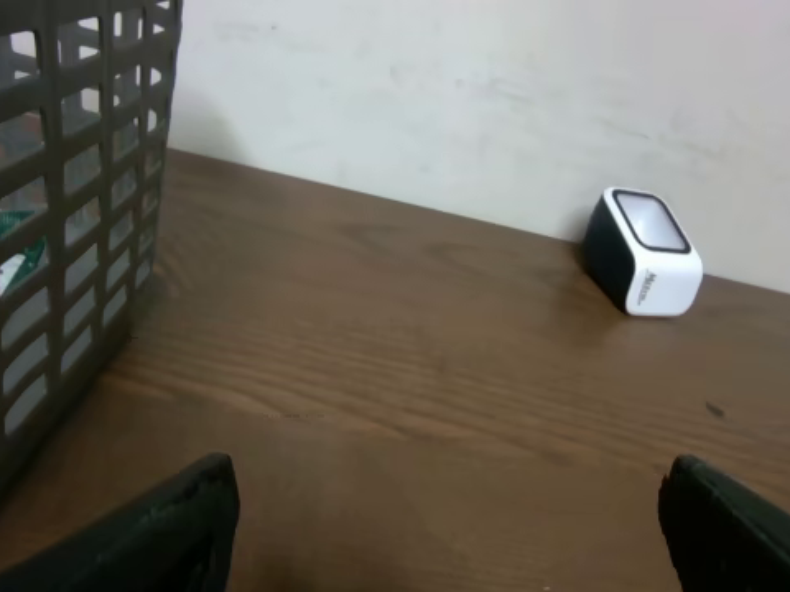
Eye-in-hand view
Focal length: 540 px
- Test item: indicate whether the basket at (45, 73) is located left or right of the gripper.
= left
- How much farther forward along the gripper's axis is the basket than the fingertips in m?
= 0.105
